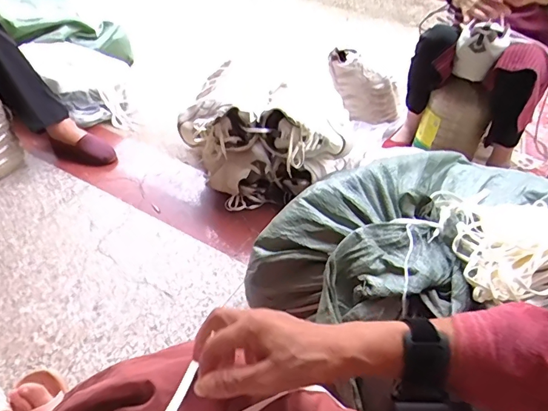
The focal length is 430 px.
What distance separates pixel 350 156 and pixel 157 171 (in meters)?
0.636

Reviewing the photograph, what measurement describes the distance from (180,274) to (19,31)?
1.245 metres

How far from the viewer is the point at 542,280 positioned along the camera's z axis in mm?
618

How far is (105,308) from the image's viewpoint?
97.5 centimetres

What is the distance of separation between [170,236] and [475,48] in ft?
3.437

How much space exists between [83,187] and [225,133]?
19.15 inches

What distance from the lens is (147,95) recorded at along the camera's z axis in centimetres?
199.0

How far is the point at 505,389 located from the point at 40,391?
0.663m

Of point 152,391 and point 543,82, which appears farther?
point 543,82

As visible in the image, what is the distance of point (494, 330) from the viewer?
334mm

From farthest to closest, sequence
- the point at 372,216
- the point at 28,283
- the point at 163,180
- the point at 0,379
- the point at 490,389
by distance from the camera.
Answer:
the point at 163,180 → the point at 28,283 → the point at 0,379 → the point at 372,216 → the point at 490,389

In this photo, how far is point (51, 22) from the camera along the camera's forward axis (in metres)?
1.697

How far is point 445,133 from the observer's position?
1.464 m

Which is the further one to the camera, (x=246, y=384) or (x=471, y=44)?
(x=471, y=44)

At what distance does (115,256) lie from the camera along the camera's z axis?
108.8cm

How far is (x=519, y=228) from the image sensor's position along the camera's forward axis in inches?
27.23

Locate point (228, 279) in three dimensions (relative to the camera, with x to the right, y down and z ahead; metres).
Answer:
(-0.108, 0.177, 1.034)

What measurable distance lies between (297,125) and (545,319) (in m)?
0.807

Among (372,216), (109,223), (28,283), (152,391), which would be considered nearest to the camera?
(152,391)

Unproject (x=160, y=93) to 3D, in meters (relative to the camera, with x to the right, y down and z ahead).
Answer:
(-0.518, -0.515, 2.010)

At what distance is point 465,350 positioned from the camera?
12.99 inches

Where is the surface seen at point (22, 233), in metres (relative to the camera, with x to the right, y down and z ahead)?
(-0.647, 0.073, 1.146)

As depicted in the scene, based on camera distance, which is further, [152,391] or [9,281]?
[9,281]
